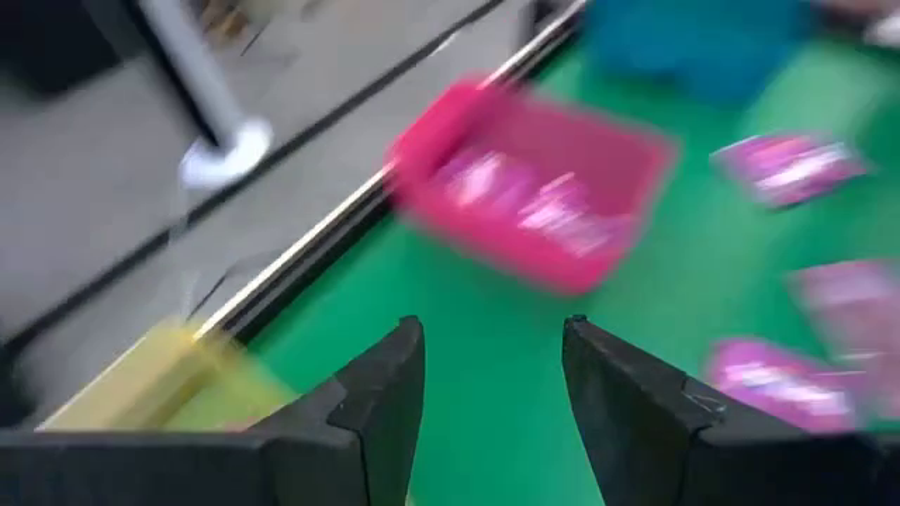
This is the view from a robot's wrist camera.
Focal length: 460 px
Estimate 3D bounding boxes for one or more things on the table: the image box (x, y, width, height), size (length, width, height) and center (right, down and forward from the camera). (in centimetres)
1. pink plastic bin: [388, 80, 284, 214]; [19.2, 13.1, 6.4]; [5.5, -5.3, 36.2] cm

